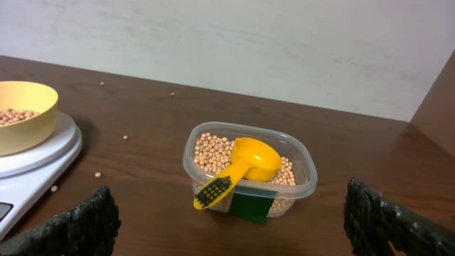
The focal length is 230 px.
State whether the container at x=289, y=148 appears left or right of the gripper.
right
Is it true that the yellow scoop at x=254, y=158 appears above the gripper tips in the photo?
yes
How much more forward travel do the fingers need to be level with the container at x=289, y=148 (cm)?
21.4 centimeters
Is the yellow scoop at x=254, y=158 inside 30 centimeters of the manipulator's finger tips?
yes
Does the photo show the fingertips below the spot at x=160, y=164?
yes
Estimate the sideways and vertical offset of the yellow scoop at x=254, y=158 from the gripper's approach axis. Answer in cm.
3.6 centimeters right, 8.5 centimeters down
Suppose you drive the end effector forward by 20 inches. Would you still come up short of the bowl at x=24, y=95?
no
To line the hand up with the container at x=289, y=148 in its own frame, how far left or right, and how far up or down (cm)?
9.0 centimeters right, 9.2 centimeters down
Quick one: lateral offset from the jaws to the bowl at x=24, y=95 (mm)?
274 millimeters left
